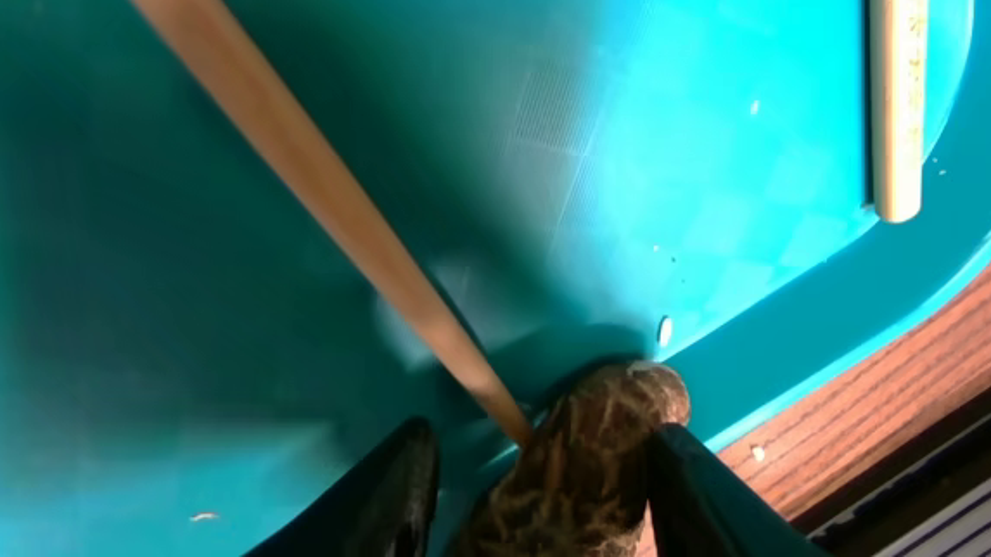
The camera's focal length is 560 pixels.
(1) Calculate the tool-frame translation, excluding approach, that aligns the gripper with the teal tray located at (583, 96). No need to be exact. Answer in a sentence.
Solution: Relative to where the gripper currently aims, the teal tray lies 1 centimeter to the right and 6 centimeters up.
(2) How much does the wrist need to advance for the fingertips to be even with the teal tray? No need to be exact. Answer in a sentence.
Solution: Looking down the gripper's axis, the fingertips are behind the teal tray by 1 centimeter.
